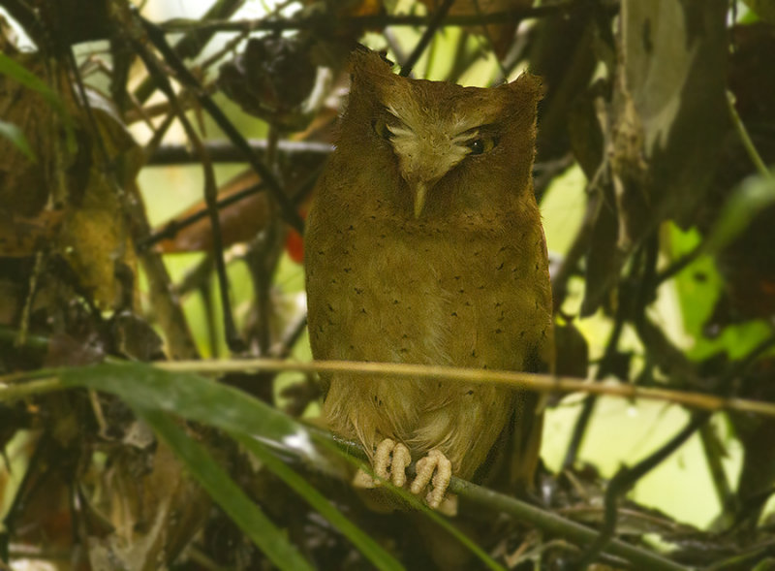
(1) The owl at (x=432, y=276): how wide? Tell me briefly.
Solution: About 86 millimetres, judging by the image.
(2) How far does the camera sit from the owl at (x=432, y=276)? Tell me briefly.
Solution: Around 440 millimetres.
